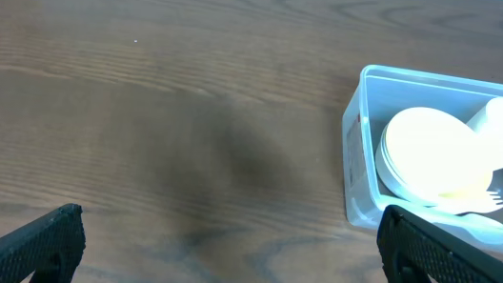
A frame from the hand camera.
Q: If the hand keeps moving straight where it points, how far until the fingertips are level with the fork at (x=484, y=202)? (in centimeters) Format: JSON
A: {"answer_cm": 20.8}
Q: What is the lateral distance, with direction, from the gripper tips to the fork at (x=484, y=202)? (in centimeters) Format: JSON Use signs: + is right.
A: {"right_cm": 30.5}
